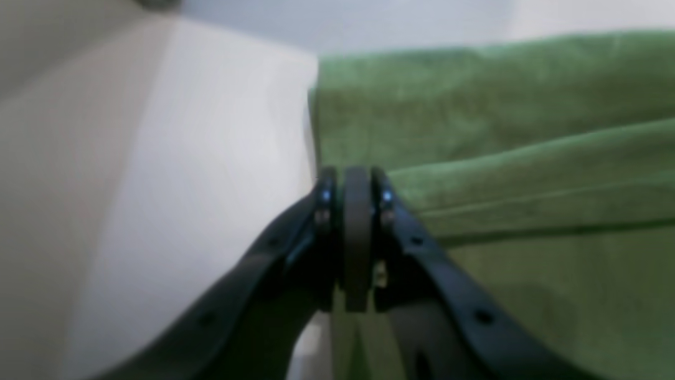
distance camera the cloth seen at 566,166
I need it in m. -> 0.139 m.
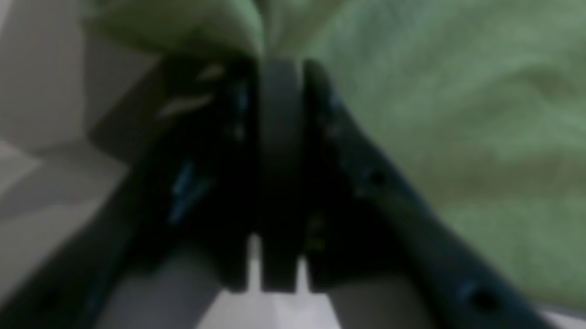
distance camera the spot at 424,304
I need it in m. -> 0.066 m.
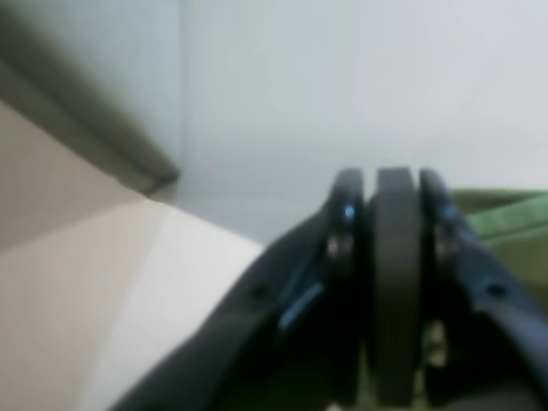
distance camera the spot at 200,170
I need it in m. -> 0.235 m.
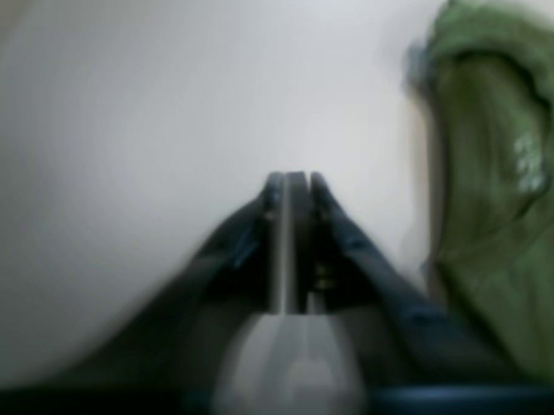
distance camera the spot at 347,62
I need it in m. -> 0.237 m.
